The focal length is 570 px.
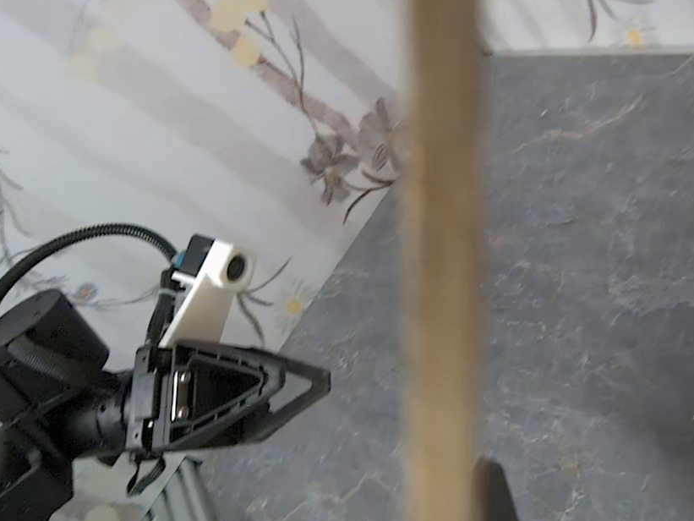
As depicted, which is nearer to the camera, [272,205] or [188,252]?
[188,252]

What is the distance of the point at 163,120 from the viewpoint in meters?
0.790

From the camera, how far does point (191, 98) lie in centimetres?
79.5

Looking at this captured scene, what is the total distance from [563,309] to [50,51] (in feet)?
2.108

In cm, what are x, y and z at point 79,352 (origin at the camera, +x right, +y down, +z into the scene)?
(-18.5, 5.7, 47.1)

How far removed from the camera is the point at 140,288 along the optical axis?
0.837m

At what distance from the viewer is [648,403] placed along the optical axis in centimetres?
42.4

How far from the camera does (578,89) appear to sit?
0.669m

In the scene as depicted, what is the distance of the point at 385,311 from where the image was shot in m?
0.744

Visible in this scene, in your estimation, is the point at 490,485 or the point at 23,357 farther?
the point at 23,357

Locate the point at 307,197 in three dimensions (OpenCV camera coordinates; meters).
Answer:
(-0.053, -0.093, 0.892)

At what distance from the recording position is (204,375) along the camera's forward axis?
0.428 m

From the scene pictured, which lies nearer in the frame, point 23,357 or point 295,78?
point 23,357

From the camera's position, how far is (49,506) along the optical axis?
474mm

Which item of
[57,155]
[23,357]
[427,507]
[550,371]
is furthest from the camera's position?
[57,155]

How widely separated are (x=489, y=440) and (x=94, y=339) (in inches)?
12.95

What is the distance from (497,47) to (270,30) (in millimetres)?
352

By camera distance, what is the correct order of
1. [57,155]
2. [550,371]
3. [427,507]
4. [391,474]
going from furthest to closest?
1. [57,155]
2. [391,474]
3. [550,371]
4. [427,507]

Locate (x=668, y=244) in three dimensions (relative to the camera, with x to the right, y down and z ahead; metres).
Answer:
(0.285, -0.011, 0.469)

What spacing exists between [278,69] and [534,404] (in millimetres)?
557

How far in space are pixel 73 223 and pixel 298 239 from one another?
11.27 inches

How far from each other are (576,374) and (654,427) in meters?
0.083

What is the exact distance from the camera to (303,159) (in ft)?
2.869
